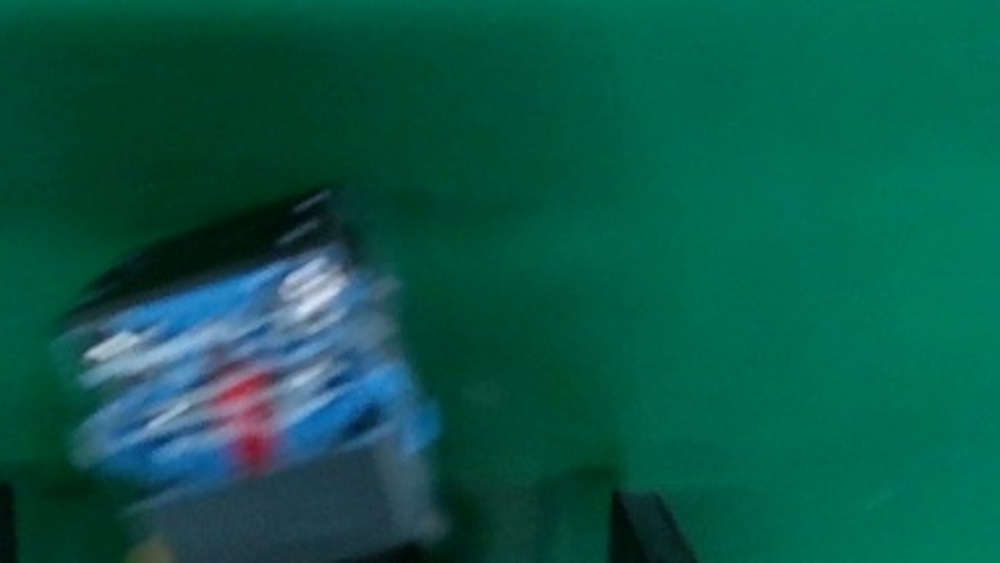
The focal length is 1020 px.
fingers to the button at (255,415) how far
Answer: Approximately 4.7 cm.
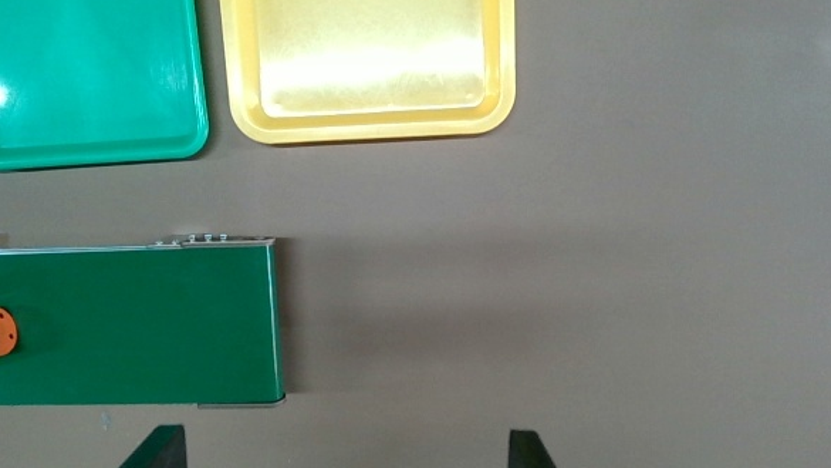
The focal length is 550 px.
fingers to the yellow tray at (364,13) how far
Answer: Approximately 44.8 cm.
